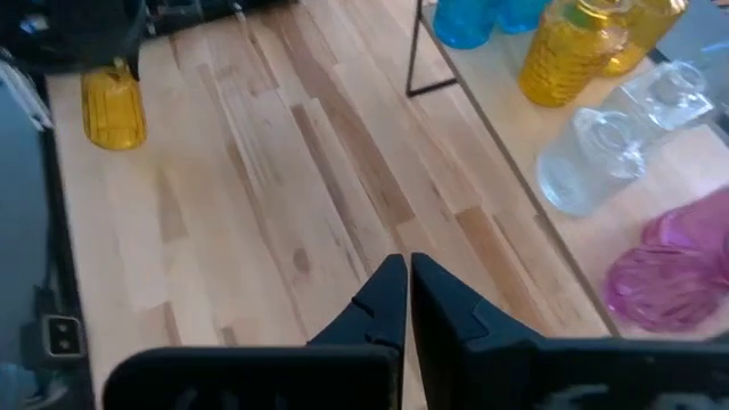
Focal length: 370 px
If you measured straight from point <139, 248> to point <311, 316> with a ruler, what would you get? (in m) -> 0.232
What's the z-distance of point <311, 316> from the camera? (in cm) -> 42.4
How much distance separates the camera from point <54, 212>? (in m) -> 0.471
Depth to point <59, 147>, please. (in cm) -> 51.2
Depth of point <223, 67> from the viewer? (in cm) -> 57.2
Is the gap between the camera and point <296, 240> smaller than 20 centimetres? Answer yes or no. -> No.
